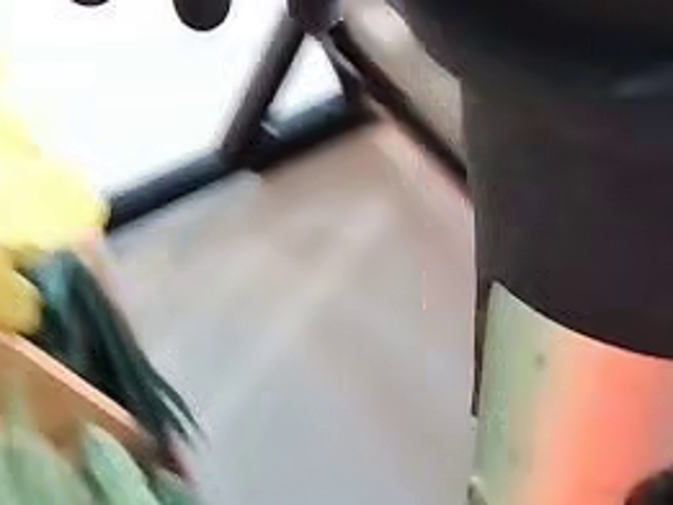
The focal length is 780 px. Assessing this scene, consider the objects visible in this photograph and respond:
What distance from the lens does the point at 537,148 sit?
64 millimetres

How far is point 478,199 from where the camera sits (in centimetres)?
7.6

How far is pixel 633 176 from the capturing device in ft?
0.20

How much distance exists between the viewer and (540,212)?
69 millimetres

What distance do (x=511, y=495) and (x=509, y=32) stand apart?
2.12 inches

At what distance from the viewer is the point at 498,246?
75mm

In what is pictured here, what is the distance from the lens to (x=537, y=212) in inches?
2.71

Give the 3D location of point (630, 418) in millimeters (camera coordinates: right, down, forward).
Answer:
(28, 16, 77)

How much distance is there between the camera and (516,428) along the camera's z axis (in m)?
0.09

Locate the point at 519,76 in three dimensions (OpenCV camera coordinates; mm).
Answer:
(14, -14, 60)

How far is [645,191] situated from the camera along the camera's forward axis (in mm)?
62

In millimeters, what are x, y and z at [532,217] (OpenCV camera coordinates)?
(17, -3, 69)

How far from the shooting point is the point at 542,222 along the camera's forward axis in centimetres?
6.9
